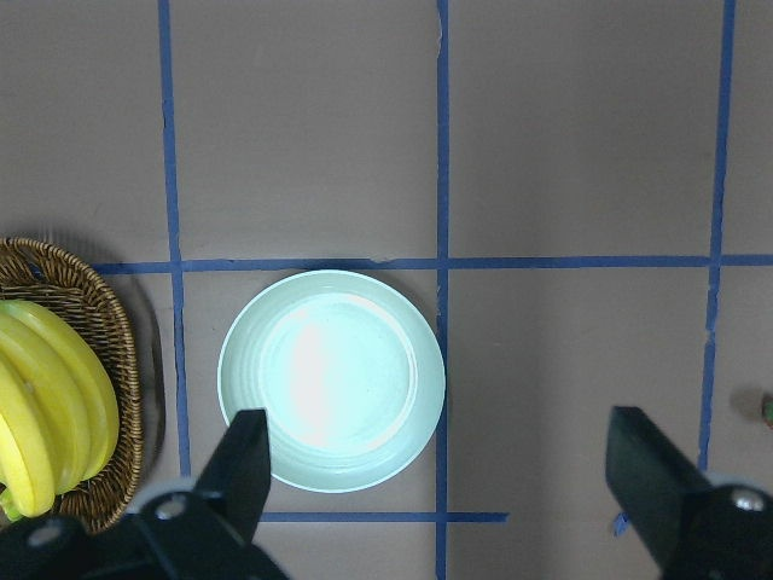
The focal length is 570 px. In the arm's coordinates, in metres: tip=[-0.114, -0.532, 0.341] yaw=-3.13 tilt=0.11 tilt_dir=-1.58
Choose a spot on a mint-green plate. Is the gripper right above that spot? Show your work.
Mint-green plate: at (329, 351)
Where the gripper would land: (417, 292)
Gap right in the picture: about -0.080 m
Gap up in the picture: about -0.052 m
Picture right, in the arm's axes = (cos(yaw), sin(yaw)) = (cos(-3.13), sin(-3.13)) = (-1.000, -0.012)
Picture up, in the arm's axes = (-sin(yaw), cos(yaw)) = (0.012, -1.000)
Move = gap right * picture right + gap up * picture up = -0.080 * (-1.000, -0.012) + (-0.052) * (0.012, -1.000) = (0.079, 0.053) m
Target = tip + move = (-0.114, -0.532) + (0.079, 0.053) = (-0.035, -0.479) m
Length of the move = sqrt(0.079^2 + 0.053^2) = 0.095 m
Lined up (within 0.02 m)? 0.095 >= 0.02, so no
